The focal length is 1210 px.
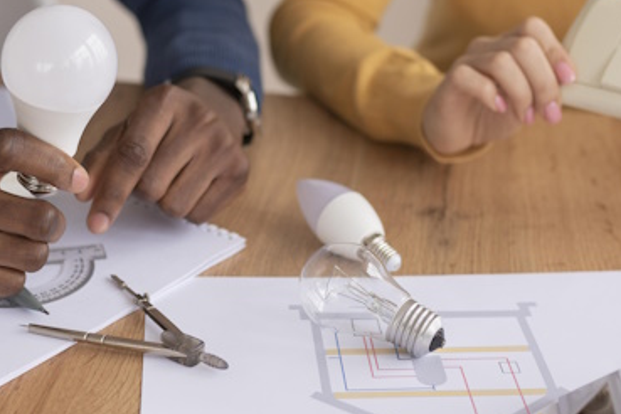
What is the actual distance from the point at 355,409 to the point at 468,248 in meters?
0.26

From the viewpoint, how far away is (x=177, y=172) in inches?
40.2

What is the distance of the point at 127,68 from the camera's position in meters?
3.14

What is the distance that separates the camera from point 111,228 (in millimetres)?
1025

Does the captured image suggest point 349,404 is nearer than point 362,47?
Yes

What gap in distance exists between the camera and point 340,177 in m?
1.16

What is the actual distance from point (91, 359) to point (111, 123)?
0.98 feet

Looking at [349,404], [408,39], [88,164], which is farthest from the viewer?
[408,39]

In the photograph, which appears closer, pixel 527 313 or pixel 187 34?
pixel 527 313

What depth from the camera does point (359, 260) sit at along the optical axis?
919mm

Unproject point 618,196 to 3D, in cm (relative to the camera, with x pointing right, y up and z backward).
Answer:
(28, 1, -113)

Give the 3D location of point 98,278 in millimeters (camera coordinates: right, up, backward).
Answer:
(-167, -56, -947)

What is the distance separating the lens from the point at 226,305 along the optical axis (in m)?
0.92

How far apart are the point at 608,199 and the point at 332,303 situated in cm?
35

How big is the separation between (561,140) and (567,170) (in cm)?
7

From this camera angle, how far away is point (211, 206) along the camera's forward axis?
3.42 feet

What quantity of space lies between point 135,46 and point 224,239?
7.46 feet

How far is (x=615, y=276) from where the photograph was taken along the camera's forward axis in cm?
98

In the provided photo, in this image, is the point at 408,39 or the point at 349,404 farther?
the point at 408,39

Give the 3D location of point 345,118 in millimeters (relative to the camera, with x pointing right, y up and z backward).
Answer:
(37, 93, -1277)

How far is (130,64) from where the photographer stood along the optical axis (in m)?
3.17

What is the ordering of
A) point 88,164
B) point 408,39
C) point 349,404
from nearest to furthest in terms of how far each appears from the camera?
1. point 349,404
2. point 88,164
3. point 408,39

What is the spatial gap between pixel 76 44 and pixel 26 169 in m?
0.11
